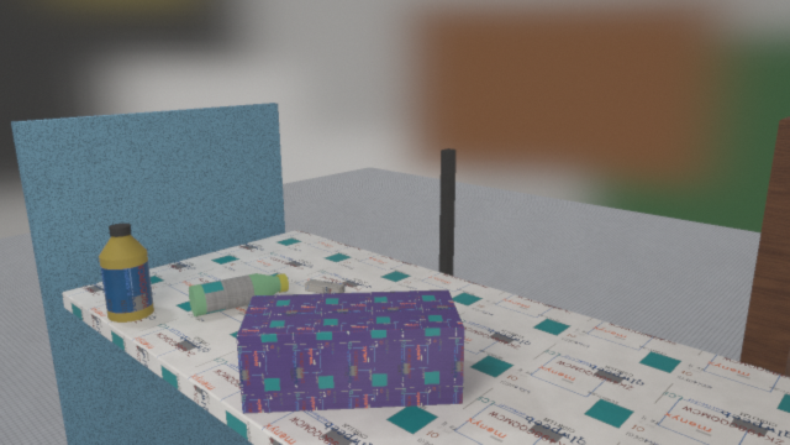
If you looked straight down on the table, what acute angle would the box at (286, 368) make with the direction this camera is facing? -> 86°.
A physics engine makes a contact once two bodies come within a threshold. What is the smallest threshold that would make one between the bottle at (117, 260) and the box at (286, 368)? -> 249 millimeters.
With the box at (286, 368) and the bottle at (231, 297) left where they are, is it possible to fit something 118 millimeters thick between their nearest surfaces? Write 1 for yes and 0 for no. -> 1
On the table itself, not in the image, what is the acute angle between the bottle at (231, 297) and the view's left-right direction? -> 31°.
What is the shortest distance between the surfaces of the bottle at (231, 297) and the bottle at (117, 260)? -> 55 millimeters.
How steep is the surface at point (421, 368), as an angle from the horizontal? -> 90°.
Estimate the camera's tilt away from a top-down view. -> 74°.
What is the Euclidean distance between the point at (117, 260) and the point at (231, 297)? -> 170 millimeters.
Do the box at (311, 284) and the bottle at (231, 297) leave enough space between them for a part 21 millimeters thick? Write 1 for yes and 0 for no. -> 1
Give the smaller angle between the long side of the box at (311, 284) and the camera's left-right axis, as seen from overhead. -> 22°.
